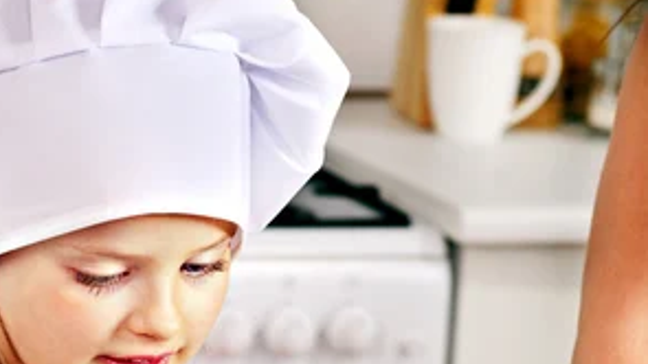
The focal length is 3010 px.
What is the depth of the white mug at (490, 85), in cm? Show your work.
Endpoints: (426, 76), (560, 76)
Actual size ~ 14.5 cm
Size in pixels = 560 - 426 = 134 px
Depth = focal length * actual size / size in pixels = 3010 * 14.5 / 134 = 325.7 cm
